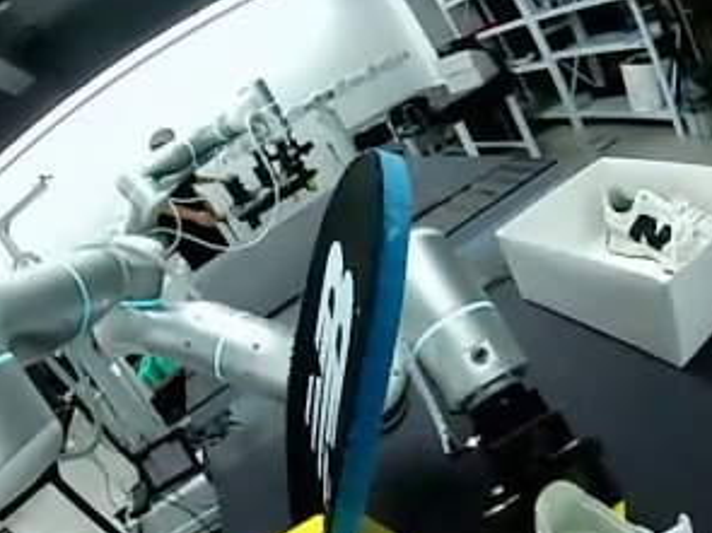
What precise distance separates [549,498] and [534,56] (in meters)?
4.548

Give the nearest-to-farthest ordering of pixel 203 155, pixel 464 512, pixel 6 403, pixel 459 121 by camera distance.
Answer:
1. pixel 6 403
2. pixel 464 512
3. pixel 203 155
4. pixel 459 121

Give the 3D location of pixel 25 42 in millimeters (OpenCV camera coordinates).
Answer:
(-2999, -2205, 3647)

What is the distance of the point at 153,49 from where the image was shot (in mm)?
4017

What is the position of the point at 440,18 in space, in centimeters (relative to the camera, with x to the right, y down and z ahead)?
(85.0, -253.4, 465.4)

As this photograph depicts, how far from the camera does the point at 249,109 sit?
5.181ft

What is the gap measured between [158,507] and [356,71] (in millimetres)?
4016

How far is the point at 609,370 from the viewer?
634mm

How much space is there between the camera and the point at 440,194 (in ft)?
5.539

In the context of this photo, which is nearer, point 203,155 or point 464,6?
point 203,155

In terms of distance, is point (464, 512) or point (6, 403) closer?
point (6, 403)

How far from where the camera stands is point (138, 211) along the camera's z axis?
1.384 meters

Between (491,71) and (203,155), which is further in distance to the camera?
(491,71)

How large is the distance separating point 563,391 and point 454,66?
11.139ft

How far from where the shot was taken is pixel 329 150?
159.25 inches

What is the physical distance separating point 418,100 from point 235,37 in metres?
1.888

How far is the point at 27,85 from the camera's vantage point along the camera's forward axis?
3778mm

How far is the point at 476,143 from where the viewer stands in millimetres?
4041

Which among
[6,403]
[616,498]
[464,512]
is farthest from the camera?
[464,512]

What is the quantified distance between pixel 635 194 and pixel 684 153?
2.503 meters

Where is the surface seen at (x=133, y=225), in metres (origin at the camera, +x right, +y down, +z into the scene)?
(-0.679, -0.141, 1.456)

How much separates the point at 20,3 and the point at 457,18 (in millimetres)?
4001

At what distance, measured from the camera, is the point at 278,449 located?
885 millimetres
